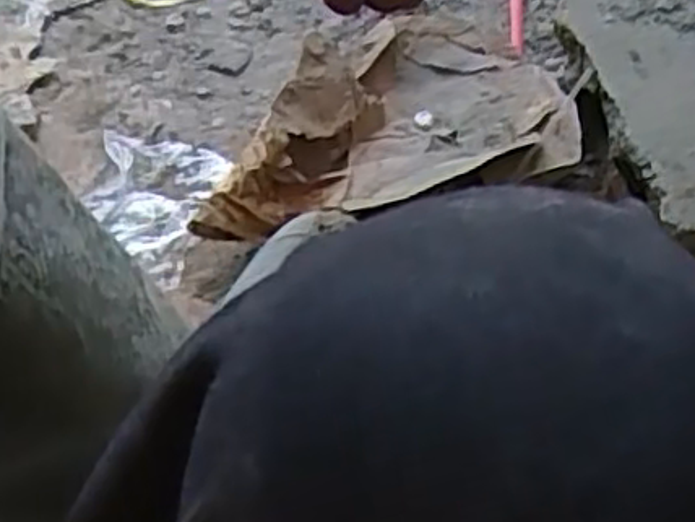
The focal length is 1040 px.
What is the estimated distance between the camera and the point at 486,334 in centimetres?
14.9

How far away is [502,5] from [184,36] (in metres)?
0.286

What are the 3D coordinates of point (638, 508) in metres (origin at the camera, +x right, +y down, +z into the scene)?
(0.040, 0.034, 0.140)

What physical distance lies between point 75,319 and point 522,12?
0.580 m

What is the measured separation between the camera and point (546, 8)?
2.934 ft

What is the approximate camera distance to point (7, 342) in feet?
1.319

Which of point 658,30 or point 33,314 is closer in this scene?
point 33,314

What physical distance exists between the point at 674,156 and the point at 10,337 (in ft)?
1.544

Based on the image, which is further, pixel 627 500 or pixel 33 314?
pixel 33 314

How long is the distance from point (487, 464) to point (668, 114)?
0.629 m

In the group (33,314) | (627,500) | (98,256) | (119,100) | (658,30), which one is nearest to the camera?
(627,500)

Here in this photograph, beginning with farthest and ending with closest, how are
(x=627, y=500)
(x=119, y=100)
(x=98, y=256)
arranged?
(x=119, y=100) → (x=98, y=256) → (x=627, y=500)

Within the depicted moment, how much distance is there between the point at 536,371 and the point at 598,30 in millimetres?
664

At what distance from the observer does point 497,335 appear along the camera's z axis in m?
0.148

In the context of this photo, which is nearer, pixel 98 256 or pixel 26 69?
pixel 98 256

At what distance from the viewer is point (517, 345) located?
0.148 meters

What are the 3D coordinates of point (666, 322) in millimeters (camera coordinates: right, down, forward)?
(49, 9, 156)

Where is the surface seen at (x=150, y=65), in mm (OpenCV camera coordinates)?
(-173, -172, 931)

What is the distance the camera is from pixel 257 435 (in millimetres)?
155

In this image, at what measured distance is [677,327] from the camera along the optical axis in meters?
0.157

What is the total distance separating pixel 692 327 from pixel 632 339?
13mm

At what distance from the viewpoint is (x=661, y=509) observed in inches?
5.59

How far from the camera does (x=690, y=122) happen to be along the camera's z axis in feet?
2.346
